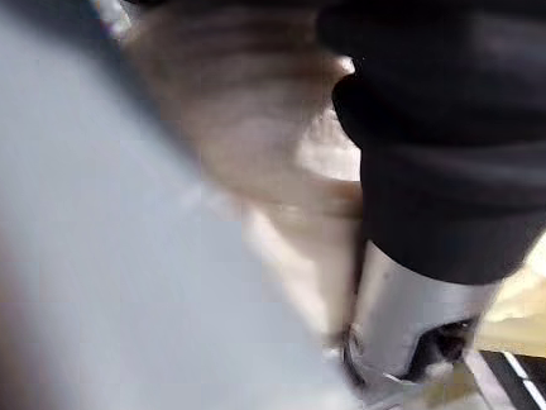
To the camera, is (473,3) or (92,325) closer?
(473,3)

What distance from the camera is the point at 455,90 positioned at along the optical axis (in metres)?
0.067

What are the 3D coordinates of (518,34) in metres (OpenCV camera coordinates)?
(0.039, -0.027, 0.060)

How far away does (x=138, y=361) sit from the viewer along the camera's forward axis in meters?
0.118

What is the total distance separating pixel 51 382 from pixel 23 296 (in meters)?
0.026

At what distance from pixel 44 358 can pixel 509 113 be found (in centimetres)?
13.0

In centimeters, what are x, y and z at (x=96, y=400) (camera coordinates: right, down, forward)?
(-5.0, 5.6, 11.1)

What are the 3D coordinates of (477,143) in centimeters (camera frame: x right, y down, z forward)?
(4.1, -1.2, 7.5)

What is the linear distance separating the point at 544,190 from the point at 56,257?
0.131 meters

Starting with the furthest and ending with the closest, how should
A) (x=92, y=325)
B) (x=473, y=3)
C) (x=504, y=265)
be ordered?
(x=92, y=325), (x=504, y=265), (x=473, y=3)

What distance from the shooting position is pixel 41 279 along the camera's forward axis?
0.386 ft

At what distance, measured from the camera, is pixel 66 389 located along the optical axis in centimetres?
11.0

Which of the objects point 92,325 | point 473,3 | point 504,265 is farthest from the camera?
point 92,325

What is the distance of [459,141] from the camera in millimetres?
75

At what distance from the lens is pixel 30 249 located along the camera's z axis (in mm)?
119

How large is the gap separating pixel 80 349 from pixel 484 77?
0.123m

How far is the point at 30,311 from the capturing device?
0.375 ft

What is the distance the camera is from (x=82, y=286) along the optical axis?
12.0cm

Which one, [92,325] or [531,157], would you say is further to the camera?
[92,325]

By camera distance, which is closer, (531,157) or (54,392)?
(531,157)

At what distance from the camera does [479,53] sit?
62mm

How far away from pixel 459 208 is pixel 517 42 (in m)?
0.035
